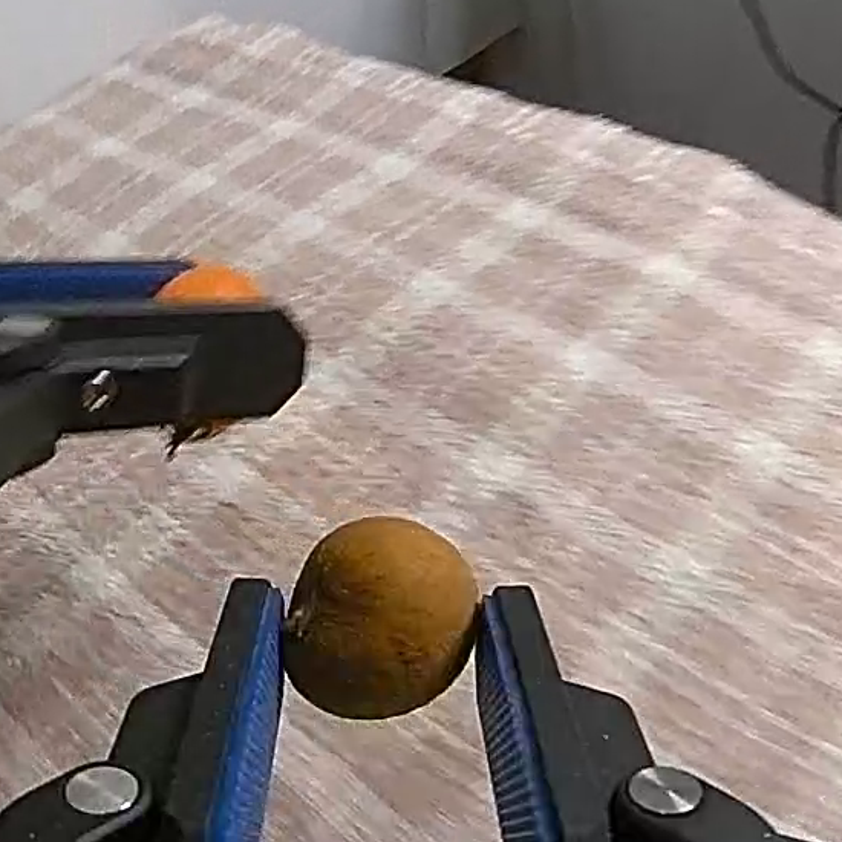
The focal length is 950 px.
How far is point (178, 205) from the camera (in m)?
0.294
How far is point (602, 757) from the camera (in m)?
0.086
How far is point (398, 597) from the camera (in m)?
0.114
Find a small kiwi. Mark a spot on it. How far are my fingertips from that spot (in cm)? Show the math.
Where the fingertips would meet: pixel (375, 633), depth ≈ 12.9 cm
Small kiwi: pixel (383, 605), depth ≈ 11.4 cm
Ahead = object depth − fingertip depth = 11.4 − 12.9 = -1.5 cm
Right of the fingertips ≈ 0.1 cm
Down from the fingertips ≈ -0.8 cm
Total distance = √(ahead² + right² + down²) = √((-1.5)² + 0.1² + (-0.8)²) = 1.7 cm
